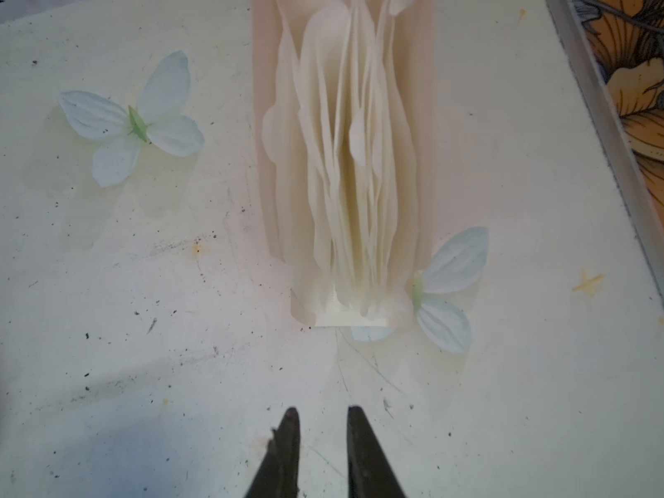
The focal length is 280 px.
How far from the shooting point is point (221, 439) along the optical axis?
184 mm

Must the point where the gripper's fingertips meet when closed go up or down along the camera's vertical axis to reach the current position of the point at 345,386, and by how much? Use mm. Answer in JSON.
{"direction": "down", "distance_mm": 35}

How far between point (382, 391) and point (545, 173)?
0.193 meters

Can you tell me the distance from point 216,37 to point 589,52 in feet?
1.133

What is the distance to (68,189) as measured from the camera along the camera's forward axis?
0.209 m

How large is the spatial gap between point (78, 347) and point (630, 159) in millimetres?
485

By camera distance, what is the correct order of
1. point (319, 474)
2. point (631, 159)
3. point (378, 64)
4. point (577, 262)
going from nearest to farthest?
point (378, 64), point (319, 474), point (577, 262), point (631, 159)

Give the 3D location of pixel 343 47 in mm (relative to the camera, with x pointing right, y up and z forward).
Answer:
(3, 56, 87)

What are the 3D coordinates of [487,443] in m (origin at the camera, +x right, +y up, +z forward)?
(0.105, -0.124, 0.186)

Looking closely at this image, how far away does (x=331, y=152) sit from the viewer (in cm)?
9.4

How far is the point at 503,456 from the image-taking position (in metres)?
0.185

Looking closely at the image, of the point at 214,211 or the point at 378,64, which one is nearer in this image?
the point at 378,64

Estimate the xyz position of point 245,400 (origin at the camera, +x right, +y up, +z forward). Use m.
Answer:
(-0.061, -0.099, 0.188)

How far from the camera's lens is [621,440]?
0.617ft

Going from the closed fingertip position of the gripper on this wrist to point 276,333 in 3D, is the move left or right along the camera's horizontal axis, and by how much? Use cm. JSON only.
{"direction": "left", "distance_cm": 3.6}

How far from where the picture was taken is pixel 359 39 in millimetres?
88

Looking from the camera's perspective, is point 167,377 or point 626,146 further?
point 626,146

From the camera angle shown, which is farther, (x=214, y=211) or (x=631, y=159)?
(x=631, y=159)

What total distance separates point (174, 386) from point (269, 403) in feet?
0.224

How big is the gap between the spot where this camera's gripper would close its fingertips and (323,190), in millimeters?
74

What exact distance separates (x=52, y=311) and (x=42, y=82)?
17.1cm

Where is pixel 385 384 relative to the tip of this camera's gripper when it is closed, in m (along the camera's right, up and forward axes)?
(0.041, -0.033, 0.099)

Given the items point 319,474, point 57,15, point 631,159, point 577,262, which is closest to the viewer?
point 319,474

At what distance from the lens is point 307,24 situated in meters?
0.087

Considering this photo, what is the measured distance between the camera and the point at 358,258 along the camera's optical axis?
11.7 centimetres

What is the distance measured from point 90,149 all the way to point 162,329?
0.144m

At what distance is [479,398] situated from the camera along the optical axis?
19.0 centimetres
